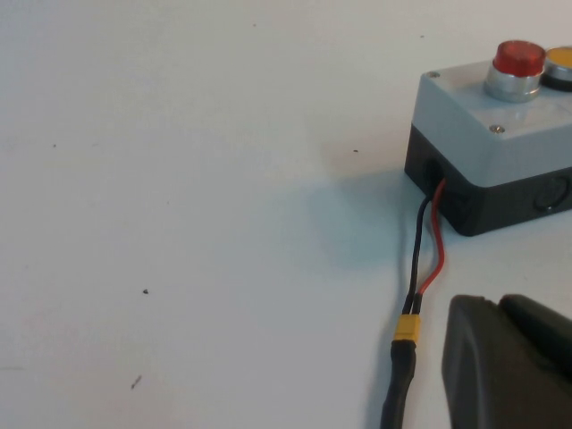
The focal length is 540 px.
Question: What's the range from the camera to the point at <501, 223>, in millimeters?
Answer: 301mm

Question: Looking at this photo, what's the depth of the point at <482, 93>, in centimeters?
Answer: 28.4cm

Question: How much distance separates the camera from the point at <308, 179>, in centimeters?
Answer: 34.5cm

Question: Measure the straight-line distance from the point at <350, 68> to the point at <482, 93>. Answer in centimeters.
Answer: 19.5cm

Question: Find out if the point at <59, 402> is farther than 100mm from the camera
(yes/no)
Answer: Yes

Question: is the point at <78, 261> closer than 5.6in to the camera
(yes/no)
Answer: No

